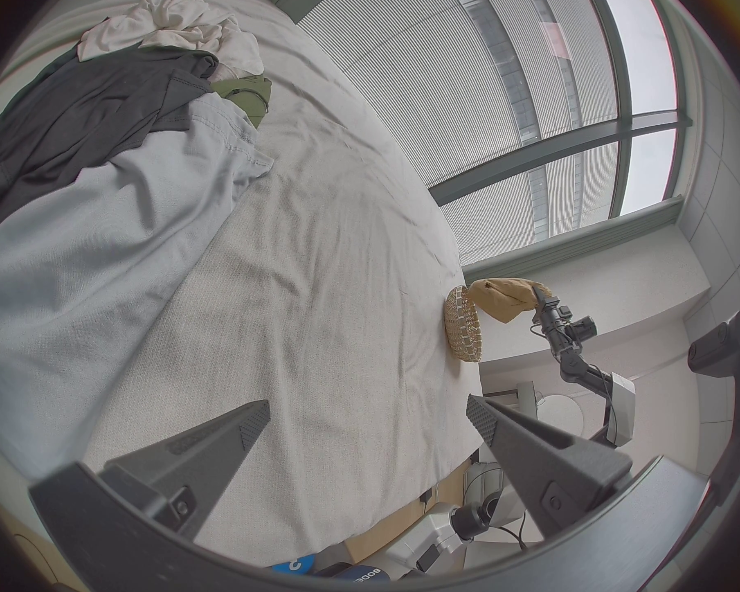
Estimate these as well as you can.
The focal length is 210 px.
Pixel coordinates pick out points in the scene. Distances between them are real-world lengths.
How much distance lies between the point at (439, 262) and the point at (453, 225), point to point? 89.8 centimeters
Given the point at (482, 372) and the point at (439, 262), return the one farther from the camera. the point at (482, 372)
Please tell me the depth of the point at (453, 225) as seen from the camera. 155.6 centimeters
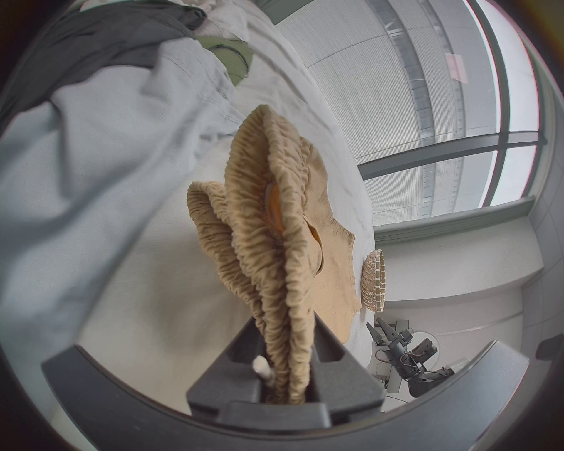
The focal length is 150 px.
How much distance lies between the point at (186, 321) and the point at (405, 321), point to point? 249.3 centimeters
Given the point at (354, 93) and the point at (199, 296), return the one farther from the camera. the point at (354, 93)
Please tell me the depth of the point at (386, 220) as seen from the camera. 161.3 centimeters
